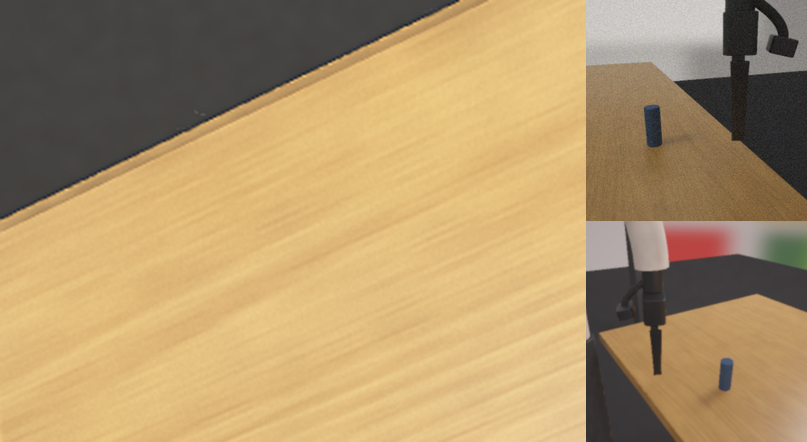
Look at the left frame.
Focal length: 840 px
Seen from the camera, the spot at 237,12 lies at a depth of 93.1 centimeters.
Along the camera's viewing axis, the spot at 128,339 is 18.8 centimeters out.
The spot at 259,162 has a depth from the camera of 17.6 centimeters.
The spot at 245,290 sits 18.3 centimeters from the camera.
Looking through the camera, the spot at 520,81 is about 16.5 centimeters away.
